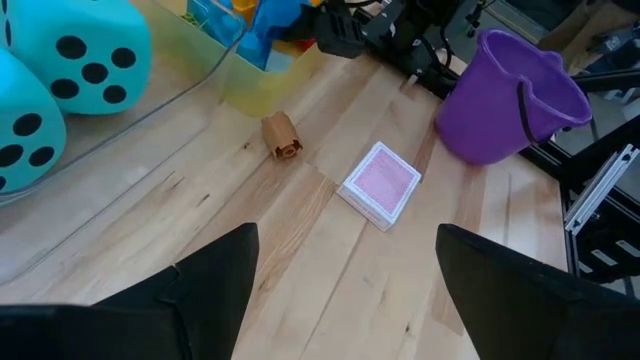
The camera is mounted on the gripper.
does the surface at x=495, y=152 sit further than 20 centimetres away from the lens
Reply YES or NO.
YES
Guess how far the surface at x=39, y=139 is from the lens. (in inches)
8.5
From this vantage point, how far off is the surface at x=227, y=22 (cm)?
34.4
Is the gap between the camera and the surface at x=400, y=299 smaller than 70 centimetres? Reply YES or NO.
YES
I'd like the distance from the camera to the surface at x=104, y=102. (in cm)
26.0
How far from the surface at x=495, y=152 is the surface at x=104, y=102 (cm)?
44.4
